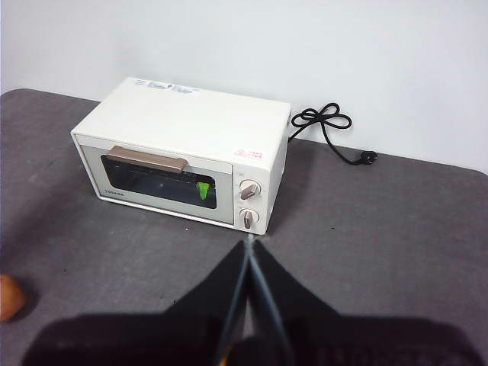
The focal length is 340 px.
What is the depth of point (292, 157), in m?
0.896
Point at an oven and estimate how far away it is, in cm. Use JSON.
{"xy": [182, 152], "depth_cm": 57.4}
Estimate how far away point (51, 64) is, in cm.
100.2
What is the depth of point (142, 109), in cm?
66.3
